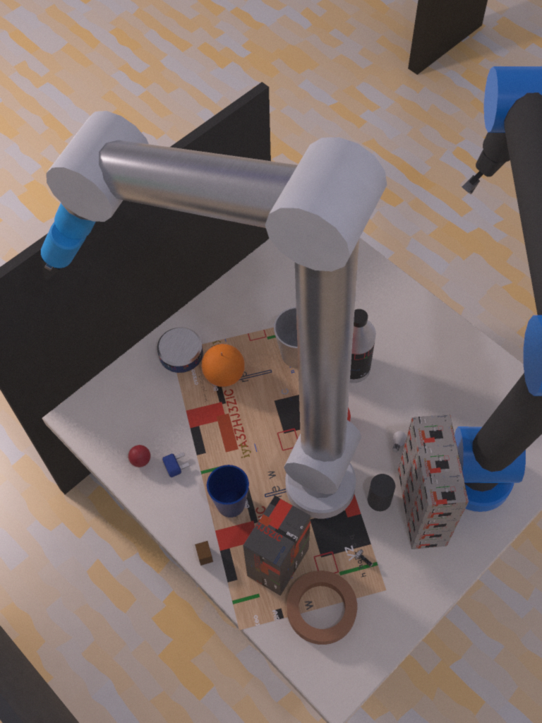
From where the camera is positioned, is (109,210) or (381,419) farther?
(381,419)

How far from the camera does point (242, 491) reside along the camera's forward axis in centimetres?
155.1

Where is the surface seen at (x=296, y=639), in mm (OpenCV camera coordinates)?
(42, 450, 1454)

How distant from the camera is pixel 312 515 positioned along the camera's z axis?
1.540 metres

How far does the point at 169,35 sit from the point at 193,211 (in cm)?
229.2

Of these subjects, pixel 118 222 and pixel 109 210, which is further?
pixel 118 222

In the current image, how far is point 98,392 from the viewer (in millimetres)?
1683

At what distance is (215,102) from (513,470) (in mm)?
1884

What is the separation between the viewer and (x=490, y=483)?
150.7cm

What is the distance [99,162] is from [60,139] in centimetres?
189.9

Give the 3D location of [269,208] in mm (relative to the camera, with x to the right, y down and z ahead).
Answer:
(-1, -158, 929)

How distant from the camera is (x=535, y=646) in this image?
2.061 m

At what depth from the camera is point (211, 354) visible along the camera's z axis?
1.639 meters

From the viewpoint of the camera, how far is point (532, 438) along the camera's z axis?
4.095 feet

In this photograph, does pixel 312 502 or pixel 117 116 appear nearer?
pixel 117 116

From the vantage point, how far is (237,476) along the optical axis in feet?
5.013

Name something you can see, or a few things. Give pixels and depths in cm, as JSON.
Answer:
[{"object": "cylinder", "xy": [381, 492], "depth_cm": 150.4}]

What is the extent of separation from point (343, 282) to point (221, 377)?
672mm
